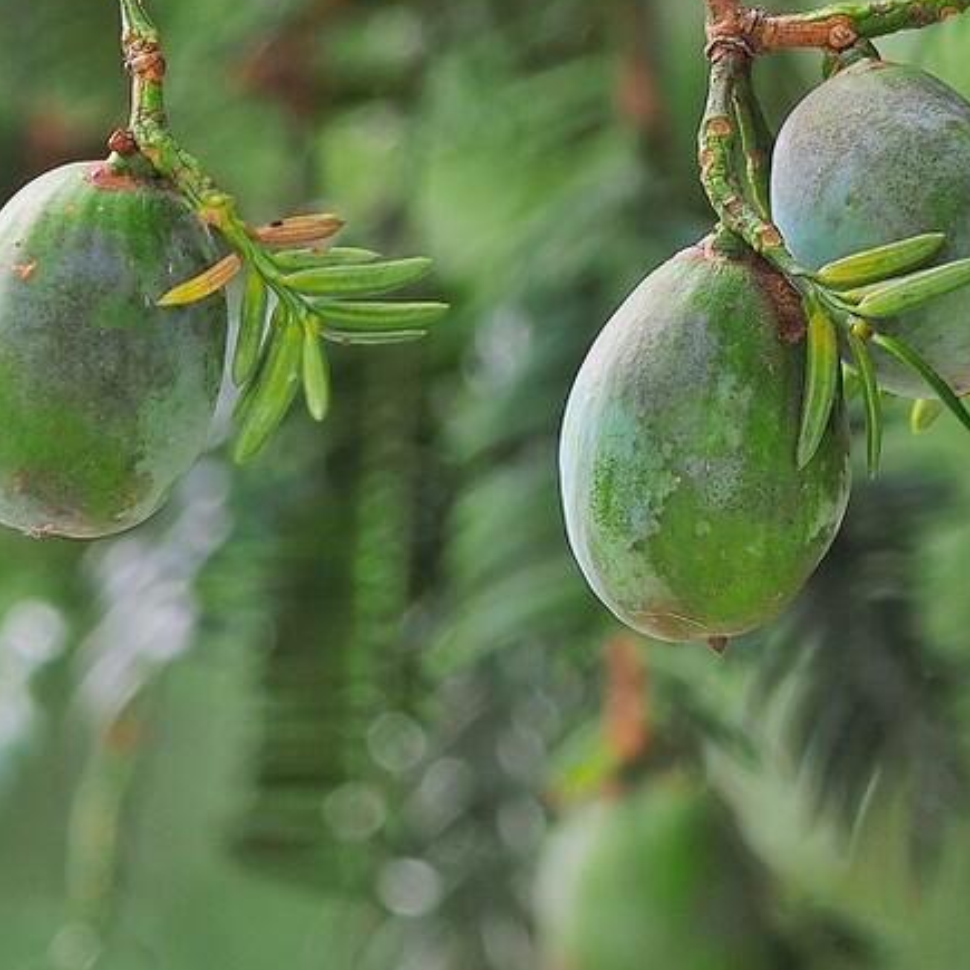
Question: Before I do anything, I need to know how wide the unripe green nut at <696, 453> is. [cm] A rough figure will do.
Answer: Roughly 2 cm

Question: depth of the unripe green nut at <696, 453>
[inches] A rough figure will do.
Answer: Roughly 12 in

